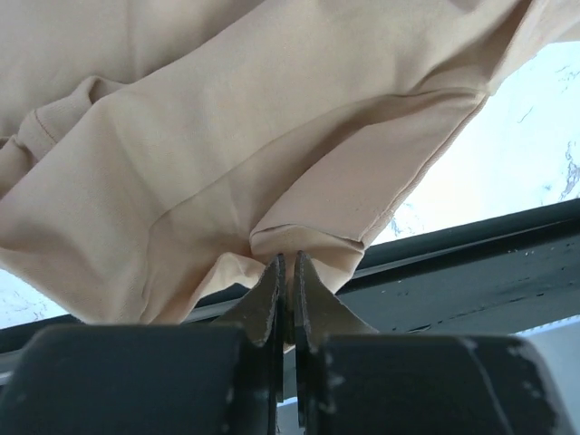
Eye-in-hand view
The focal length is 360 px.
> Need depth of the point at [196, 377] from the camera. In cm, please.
3.2
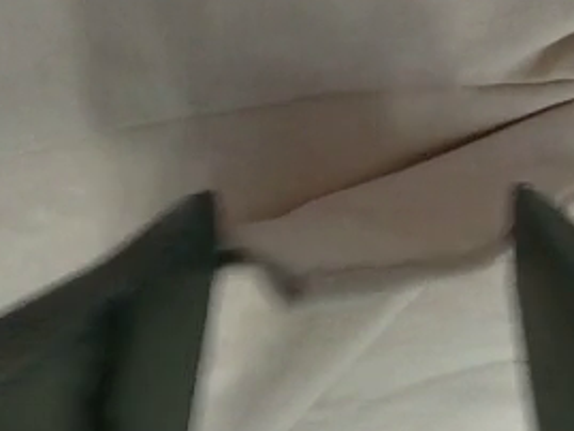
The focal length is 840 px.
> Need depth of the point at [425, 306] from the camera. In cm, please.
21.5
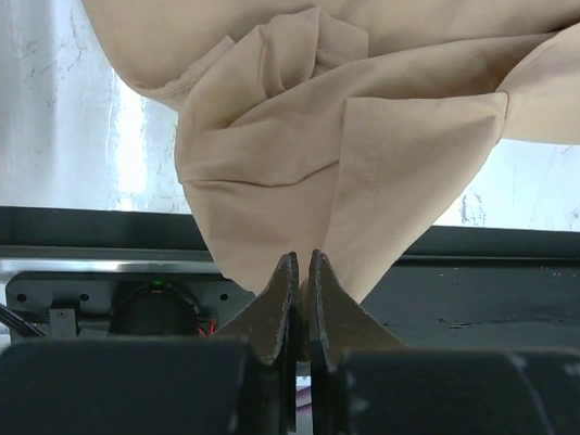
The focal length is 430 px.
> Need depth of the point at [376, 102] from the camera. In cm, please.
27.6
